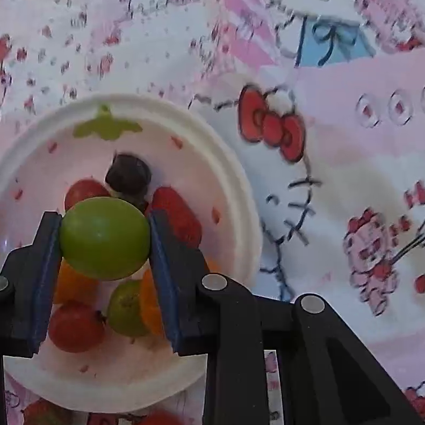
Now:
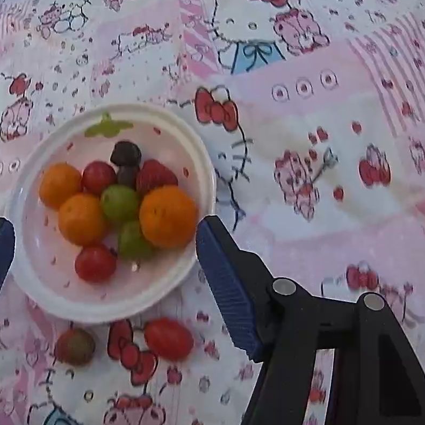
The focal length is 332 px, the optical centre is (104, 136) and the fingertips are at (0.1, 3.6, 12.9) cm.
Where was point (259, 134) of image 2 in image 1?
[333, 176]
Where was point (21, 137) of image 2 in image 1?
out of view
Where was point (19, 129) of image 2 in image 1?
out of view
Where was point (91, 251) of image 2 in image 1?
[70, 309]
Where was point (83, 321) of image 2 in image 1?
[57, 402]
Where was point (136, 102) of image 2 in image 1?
[148, 94]
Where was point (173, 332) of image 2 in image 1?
out of view
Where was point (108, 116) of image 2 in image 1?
[107, 110]
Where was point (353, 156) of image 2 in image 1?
out of view
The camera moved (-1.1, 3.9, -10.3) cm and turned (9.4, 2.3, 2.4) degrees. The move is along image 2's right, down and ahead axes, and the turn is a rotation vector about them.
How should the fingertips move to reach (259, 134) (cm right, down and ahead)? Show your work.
In image 1: (333, 176)
Lens distortion: large, but it mostly cancels out here
Without the rotation = (333, 176) rotated by (-9.4, -2.3, -2.4) degrees = (323, 221)
Disparity in y = 221 − 134 = 87 px
Pixels from centre = 221 − 136 = 85 px
Depth = (focal length × move down − pixels from centre × move ahead) ÷ disparity = (332 × 3.9 − 85 × (-10.3)) ÷ 87 = (1294.8 − (-875.5)) ÷ 87 = 2170.3 ÷ 87 = 24.9 cm
Right of the camera ≈ 12.6 cm
Down from the camera ≈ -0.2 cm
Offset = (right, down, depth) − fingertips = (12.6, -0.2, 24.9) − (0.1, 3.6, 12.9) = (12.5, -3.8, 12.0) cm
If I closed now, would that point be between the fingertips? no
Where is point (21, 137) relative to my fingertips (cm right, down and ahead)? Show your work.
In image 1: out of view, so can't triangulate
Estimated depth ≈ 36.7 cm
Right of the camera ≈ -9.4 cm
Down from the camera ≈ 0.1 cm
Offset = (right, down, depth) − fingertips = (-9.4, 0.1, 36.7) − (0.1, 3.6, 12.9) = (-9.5, -3.5, 23.8) cm
If I closed now, would that point be between the fingertips? no
